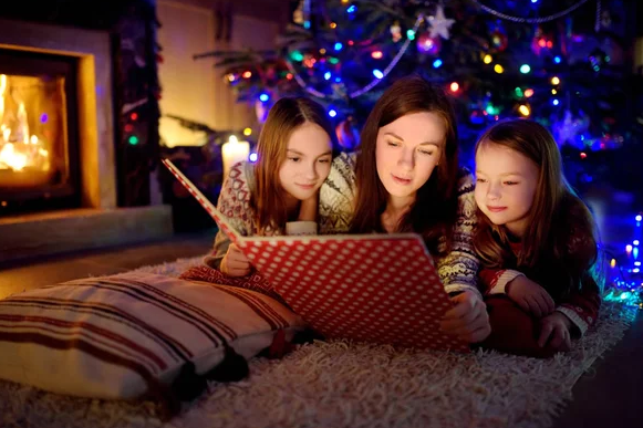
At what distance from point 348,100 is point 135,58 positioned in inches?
45.5

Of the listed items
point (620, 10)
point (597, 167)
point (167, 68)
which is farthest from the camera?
point (167, 68)

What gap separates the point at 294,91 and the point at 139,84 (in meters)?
0.82

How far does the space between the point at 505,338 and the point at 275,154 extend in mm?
709

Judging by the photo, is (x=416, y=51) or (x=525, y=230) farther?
(x=416, y=51)

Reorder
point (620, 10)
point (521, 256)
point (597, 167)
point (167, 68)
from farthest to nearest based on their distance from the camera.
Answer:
point (167, 68) > point (620, 10) > point (597, 167) > point (521, 256)

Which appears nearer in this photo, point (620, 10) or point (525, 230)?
point (525, 230)

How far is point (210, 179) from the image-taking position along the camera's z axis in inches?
118

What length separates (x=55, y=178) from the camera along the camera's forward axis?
2710 mm

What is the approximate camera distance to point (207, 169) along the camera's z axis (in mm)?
3349

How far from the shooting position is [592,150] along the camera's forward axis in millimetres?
2439

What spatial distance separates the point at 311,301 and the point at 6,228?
1.76 metres

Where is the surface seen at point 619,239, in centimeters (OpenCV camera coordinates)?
(143, 12, 262)

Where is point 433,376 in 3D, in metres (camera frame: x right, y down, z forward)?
(0.22, 0.32, 1.07)

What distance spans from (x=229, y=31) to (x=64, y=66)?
61.7 inches

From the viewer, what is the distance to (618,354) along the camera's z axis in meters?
1.24

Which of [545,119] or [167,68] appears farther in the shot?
[167,68]

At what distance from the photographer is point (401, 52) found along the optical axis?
99.3 inches

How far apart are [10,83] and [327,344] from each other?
207 cm

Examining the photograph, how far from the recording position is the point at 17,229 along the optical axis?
91.8 inches

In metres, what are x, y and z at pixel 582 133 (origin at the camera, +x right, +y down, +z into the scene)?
(1.21, -0.37, 2.52)

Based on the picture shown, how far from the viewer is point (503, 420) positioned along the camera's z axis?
0.89 metres

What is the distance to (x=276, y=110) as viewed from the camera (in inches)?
55.8
